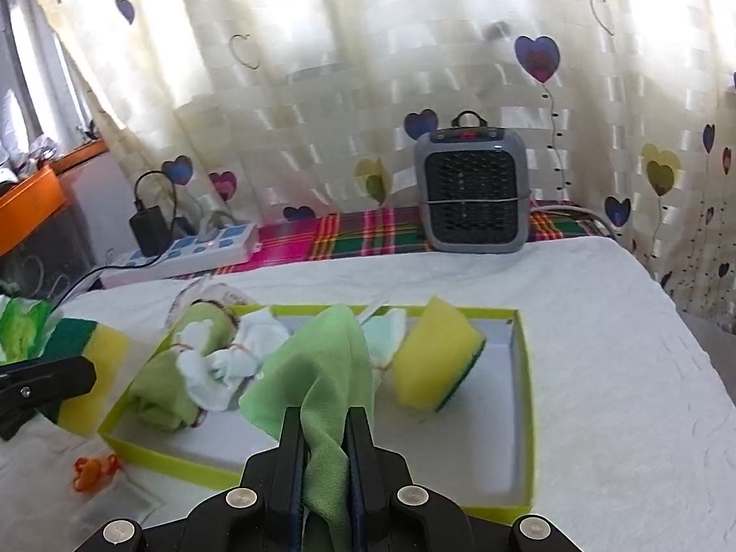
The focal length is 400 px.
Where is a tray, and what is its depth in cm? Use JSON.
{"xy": [471, 450], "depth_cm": 21.3}
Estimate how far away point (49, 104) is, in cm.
55.3
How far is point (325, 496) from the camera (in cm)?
8.9
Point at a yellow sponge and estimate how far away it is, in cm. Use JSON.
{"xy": [439, 350], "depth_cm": 22.5}
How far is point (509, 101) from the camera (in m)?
0.412
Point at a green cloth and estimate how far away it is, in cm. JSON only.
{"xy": [159, 398], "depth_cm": 25.6}
